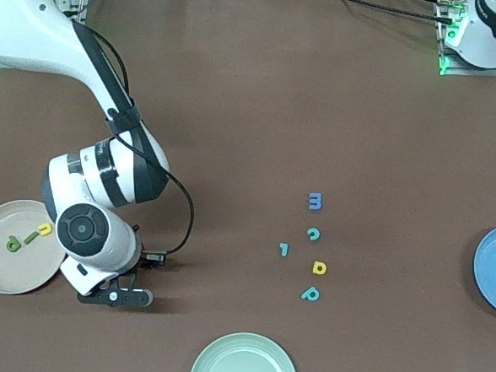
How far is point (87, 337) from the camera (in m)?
1.059
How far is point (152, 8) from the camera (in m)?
1.314
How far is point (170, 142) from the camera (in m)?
1.202
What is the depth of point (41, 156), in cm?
119.0
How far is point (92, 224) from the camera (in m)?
0.735
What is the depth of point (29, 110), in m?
1.229
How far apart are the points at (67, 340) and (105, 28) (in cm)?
74.1
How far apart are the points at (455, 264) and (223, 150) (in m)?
0.539
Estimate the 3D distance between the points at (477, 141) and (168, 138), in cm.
67.4
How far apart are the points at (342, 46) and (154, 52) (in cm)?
43.6
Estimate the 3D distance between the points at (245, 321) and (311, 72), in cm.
59.3
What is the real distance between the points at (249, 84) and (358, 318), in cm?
57.1
